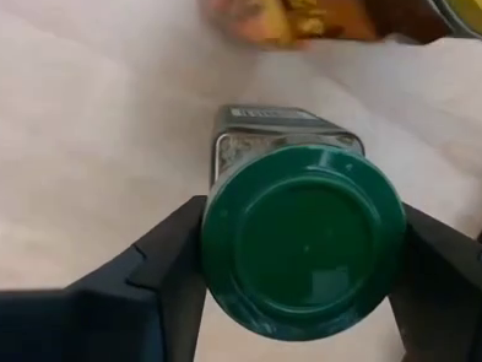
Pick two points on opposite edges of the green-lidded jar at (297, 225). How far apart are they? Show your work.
Physical size ≈ 4.3 cm
Edges: (202, 213), (404, 240)
Size in the image = sqrt((404 - 202)^2 + (240 - 213)^2) = 204 px
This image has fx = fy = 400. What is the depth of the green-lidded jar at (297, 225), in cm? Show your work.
Distance from the camera = focal length * physical size / size in the image = 400 * 4.3 / 204 = 8.4 cm
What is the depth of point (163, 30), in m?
0.180
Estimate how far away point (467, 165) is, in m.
0.212
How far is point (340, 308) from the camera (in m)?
0.084
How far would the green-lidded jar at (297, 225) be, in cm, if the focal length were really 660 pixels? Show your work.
Distance from the camera = focal length * physical size / size in the image = 660 * 4.3 / 204 = 13.9 cm
